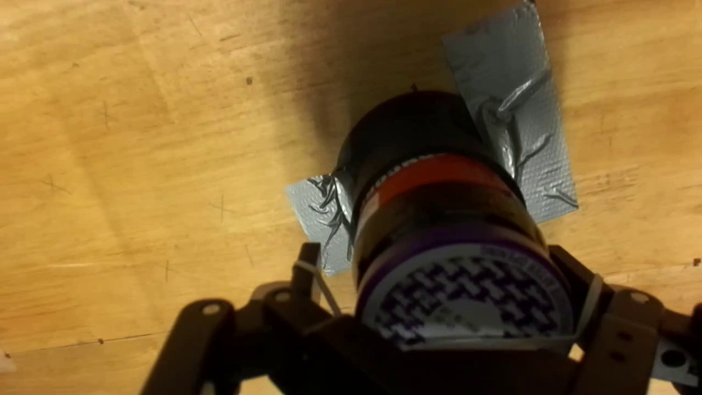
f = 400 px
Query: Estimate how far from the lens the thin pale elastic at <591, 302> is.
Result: 12.3 cm.
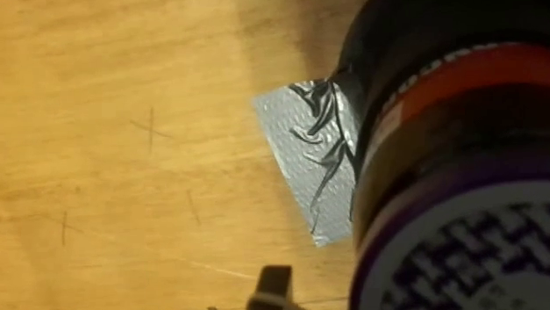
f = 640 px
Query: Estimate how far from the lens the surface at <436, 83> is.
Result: 15.6 cm.
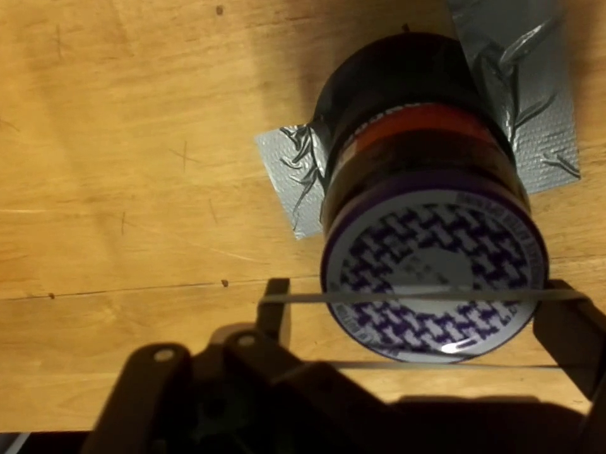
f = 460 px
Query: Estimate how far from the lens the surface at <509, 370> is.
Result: 32.5 cm.
